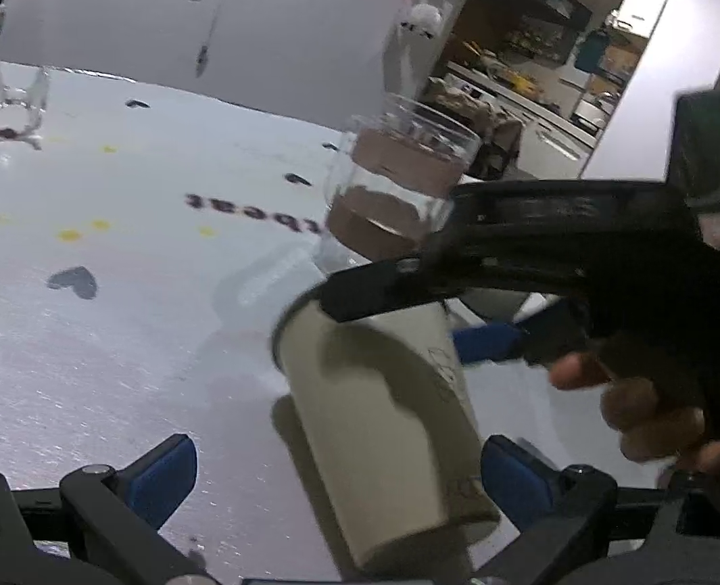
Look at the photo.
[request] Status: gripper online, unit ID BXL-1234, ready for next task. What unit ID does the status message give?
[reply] The unit ID is BXL-1234.
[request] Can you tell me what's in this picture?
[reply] A beige cup is tipped over on a white, patterned surface between blue-tipped gripper jaws, with a hand-held black device reaching over it, a clear container behind it and a kitchen-like area in the background.
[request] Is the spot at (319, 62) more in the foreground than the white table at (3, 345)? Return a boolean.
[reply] False
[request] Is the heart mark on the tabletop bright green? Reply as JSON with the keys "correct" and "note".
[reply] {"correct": false, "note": "The heart mark on the tabletop is grey, not bright green."}
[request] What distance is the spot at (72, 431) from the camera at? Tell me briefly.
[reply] I'd estimate 0.172 m.
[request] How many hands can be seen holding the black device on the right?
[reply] One hand
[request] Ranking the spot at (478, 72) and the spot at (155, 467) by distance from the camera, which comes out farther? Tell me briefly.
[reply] The spot at (478, 72) is deeper.
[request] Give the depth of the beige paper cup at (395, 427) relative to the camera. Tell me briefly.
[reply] 0.168 m, roughly.
